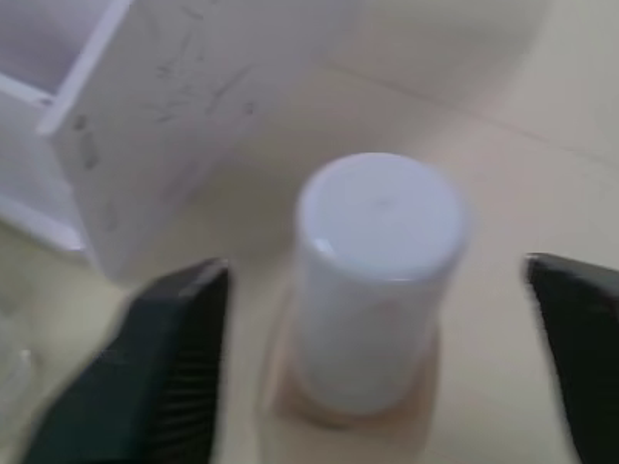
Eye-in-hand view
### Please tell me the depth of the spot at pixel <279, 401> as seen from the camera. In centimetres, please. Round it.
11 centimetres.

### So how far away from us is the spot at pixel <459, 133> in this picture? In centimetres, please. Round it.
25 centimetres.

### What's the distance to the spot at pixel <143, 131> from the camera position? In centimetres, please. Round it.
18 centimetres.

### From where this photo was taken, how far away is the spot at pixel <385, 162>? In centimetres, please. Round it.
8 centimetres.

### How far from the camera would you say the spot at pixel <402, 216> is? In centimetres, please. Round it.
8 centimetres.

### What's the distance from my viewpoint to the spot at pixel <282, 383>? In centimetres, please. Round it.
11 centimetres.

### Quick sanity check: the spot at pixel <220, 91> more than 30 centimetres out from the camera?
No.

